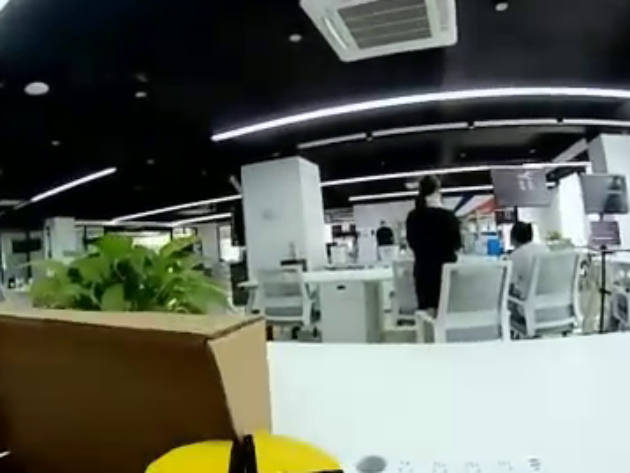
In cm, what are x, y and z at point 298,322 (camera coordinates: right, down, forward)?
(-14.2, 77.6, 329.3)

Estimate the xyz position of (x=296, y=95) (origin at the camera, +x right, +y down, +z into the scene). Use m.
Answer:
(-0.149, -1.489, 3.731)

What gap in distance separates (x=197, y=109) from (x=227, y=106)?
1.095ft

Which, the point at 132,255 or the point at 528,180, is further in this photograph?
the point at 528,180

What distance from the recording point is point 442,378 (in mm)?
672

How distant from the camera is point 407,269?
288.9 cm

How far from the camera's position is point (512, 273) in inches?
92.79

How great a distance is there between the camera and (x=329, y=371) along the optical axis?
30.29 inches

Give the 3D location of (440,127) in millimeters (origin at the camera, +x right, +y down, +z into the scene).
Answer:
(1875, -1593, 5056)

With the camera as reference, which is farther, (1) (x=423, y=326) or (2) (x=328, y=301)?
(2) (x=328, y=301)

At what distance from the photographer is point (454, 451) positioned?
0.402 metres

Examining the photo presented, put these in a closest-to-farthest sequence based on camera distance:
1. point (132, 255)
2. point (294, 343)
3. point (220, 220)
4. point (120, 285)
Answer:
point (120, 285), point (132, 255), point (294, 343), point (220, 220)

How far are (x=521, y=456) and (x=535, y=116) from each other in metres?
5.627

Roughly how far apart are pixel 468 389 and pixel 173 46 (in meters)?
2.951

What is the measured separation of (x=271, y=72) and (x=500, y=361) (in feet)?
10.288

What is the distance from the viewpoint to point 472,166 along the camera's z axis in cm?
592.1

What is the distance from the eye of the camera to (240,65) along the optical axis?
3.002 m

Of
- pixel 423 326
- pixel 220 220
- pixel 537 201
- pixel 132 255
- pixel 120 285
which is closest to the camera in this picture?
pixel 120 285

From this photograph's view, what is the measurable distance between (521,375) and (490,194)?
6198mm

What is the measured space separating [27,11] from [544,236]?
23.294ft

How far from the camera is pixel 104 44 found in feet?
7.307

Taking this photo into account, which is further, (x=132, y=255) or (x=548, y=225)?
(x=548, y=225)

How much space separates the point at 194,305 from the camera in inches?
25.28
